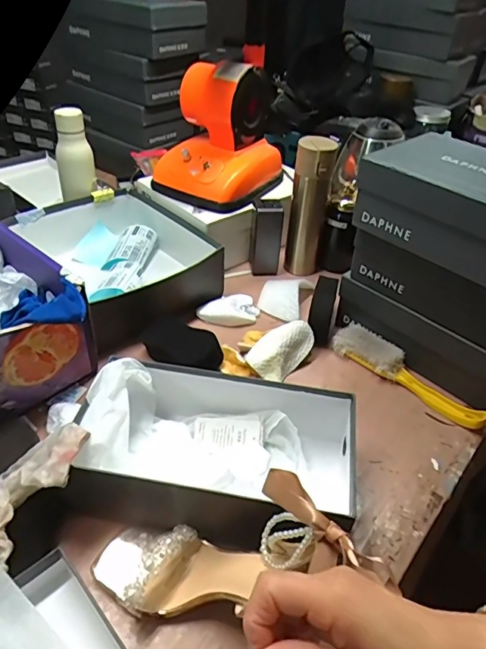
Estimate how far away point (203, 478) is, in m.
0.487
